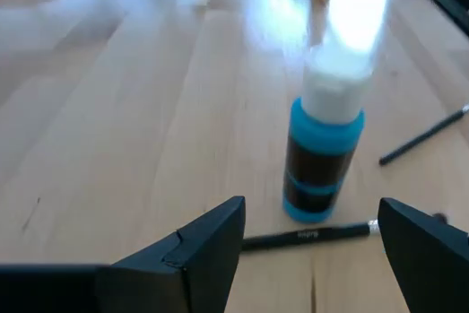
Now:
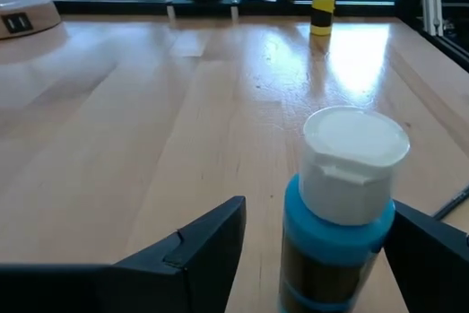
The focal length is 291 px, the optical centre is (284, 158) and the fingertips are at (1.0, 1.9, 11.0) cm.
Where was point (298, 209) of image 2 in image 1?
[297, 118]
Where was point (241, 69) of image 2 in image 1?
[246, 19]
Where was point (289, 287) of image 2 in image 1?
[291, 178]
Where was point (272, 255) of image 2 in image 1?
[273, 171]
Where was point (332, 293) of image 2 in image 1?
[323, 178]
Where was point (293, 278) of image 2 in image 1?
[294, 170]
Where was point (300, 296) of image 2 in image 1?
[299, 184]
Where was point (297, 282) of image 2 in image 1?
[296, 172]
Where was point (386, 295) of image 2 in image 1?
[360, 195]
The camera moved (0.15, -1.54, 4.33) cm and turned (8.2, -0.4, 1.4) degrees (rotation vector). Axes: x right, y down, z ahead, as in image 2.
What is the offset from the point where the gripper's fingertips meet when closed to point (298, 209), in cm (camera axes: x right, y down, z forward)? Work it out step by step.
In image 1: (297, 118)
Lens distortion: small
Without the rotation = (297, 118) rotated by (-8.2, 0.4, -1.4) degrees = (298, 160)
Disparity in y = 160 - 209 = -49 px
Pixels from centre = 160 - 158 = 2 px
Depth = (focal length * move down - pixels from centre * move ahead) / disparity = (291 * (-1.54) - 2 * 4.33) / (-49) = (-448.14 - 8.66) / (-49) = -456.8 / (-49) = 9.3 cm
Right of the camera = (x - centre x) * depth / focal length = (298 - 284) * 9.3 / 291 = 0.4 cm
Down from the camera = (y - centre y) * depth / focal length = (209 - 158) * 9.3 / 291 = 1.6 cm
From the fingertips = (right, down, depth) - fingertips = (0.4, 1.6, 9.3) - (1.0, 1.9, 11.0) = (-0.6, -0.3, -1.7) cm
Between the fingers? yes
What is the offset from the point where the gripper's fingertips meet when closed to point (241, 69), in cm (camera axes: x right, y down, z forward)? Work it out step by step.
In image 1: (246, 19)
Lens distortion: small
Without the rotation = (246, 19) rotated by (-8.2, 0.4, -1.4) degrees = (247, 68)
Disparity in x = 247 - 241 = 6 px, too small to triangulate
Depth: about 33.8 cm
Right of the camera = (x - centre x) * depth / focal length = (241 - 284) * 33.8 / 291 = -5.0 cm
Down from the camera = (y - centre y) * depth / focal length = (69 - 158) * 33.8 / 291 = -10.3 cm
From the fingertips = (right, down, depth) - fingertips = (-5.0, -10.3, 33.8) - (1.0, 1.9, 11.0) = (-6.0, -12.2, 22.8) cm
Between the fingers? no
